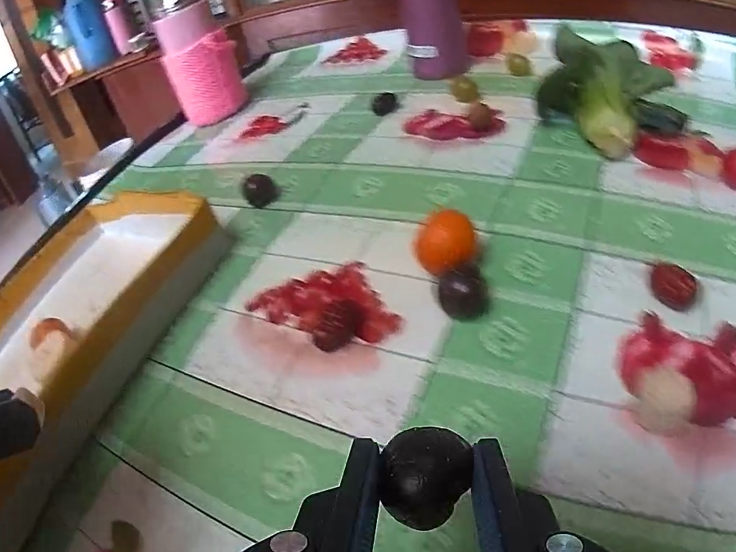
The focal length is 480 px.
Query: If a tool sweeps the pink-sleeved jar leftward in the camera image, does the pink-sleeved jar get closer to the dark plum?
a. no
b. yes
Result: a
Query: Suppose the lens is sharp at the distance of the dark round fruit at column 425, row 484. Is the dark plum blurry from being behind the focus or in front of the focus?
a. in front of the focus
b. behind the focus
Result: b
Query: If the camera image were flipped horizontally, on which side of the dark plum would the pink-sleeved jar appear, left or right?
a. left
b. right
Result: b
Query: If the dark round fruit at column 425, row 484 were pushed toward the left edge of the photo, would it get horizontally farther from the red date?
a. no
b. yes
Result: b
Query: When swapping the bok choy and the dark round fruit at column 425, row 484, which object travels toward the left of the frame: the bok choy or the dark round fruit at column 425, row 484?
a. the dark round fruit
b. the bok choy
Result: b
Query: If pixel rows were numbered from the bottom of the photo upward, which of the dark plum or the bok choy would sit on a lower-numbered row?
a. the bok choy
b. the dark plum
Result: b
